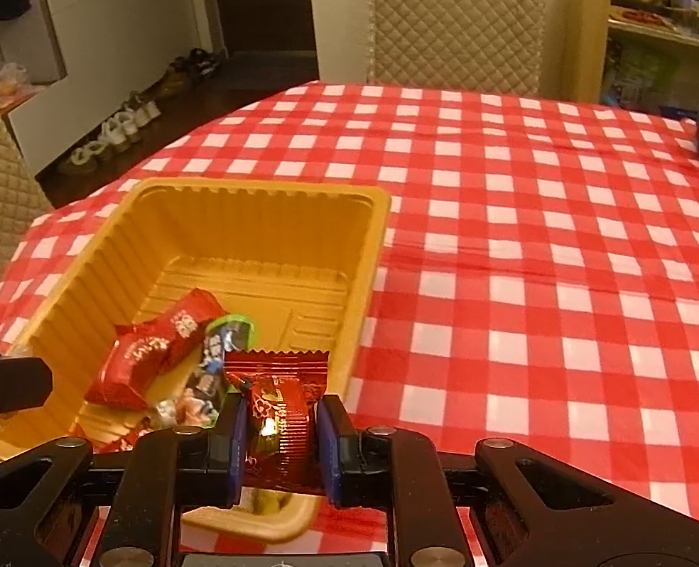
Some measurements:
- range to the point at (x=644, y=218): 47.5 cm
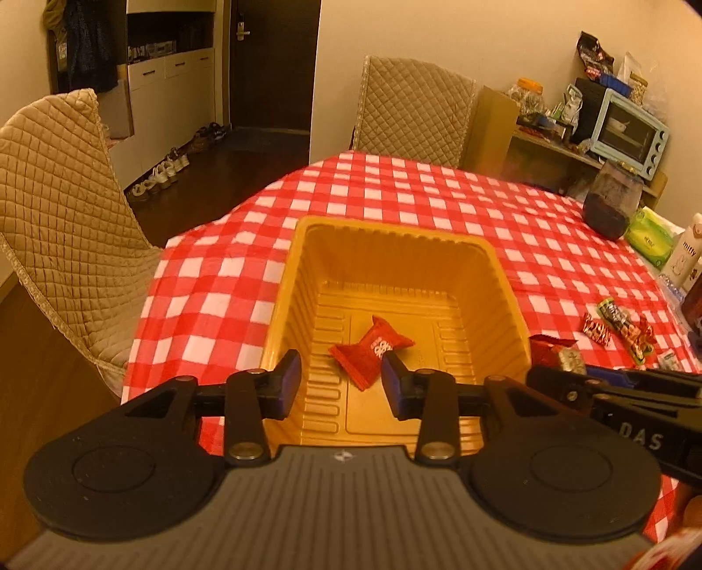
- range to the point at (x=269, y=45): 239.5 cm
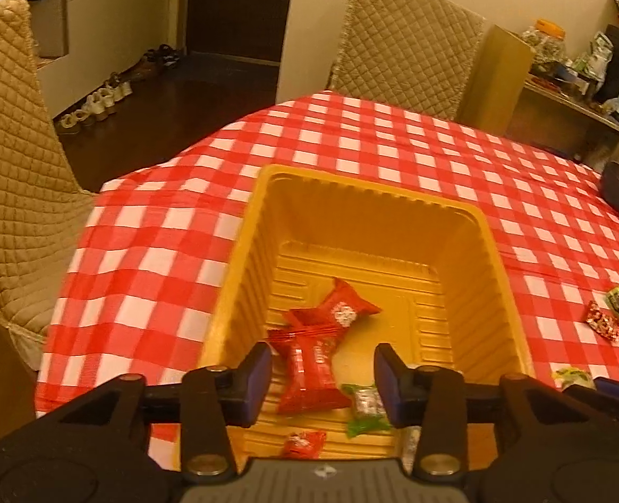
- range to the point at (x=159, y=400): 8.9 cm
